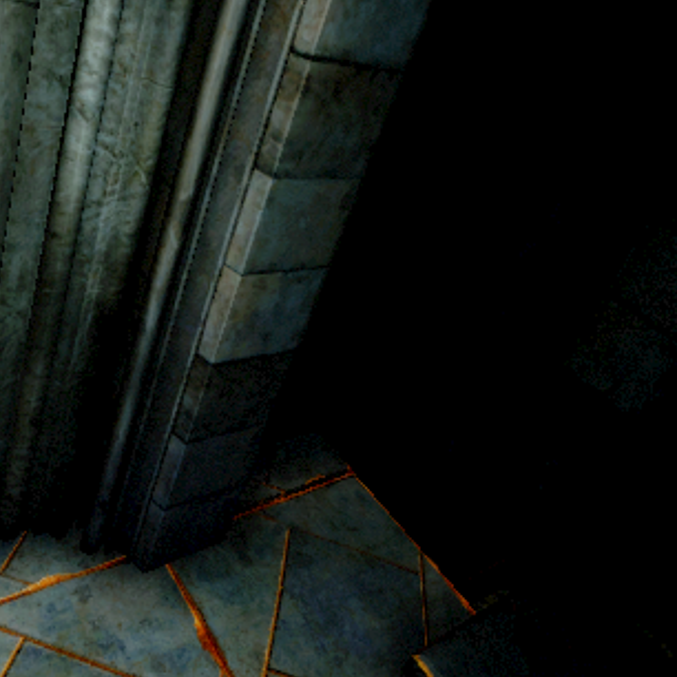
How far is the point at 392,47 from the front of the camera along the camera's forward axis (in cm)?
179

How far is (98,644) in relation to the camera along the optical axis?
2347 mm

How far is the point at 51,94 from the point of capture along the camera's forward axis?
172cm

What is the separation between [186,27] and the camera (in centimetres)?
164

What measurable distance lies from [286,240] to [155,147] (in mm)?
447

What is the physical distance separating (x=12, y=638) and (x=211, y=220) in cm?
147

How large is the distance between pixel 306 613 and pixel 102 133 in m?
1.88

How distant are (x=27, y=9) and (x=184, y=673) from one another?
205cm

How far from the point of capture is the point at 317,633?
2693 mm

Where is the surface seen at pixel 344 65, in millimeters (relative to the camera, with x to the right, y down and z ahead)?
(6, -694, 1723)

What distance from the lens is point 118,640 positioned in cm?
238

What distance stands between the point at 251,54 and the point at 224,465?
143 cm

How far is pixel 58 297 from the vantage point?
6.49 feet

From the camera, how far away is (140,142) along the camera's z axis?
70.4 inches

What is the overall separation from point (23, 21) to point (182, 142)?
0.48 m

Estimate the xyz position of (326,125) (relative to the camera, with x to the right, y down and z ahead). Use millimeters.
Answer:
(-41, -568, 1811)

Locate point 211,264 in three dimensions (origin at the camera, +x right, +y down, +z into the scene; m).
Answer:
(-0.38, -0.22, 1.99)

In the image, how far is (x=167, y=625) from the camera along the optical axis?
2496mm
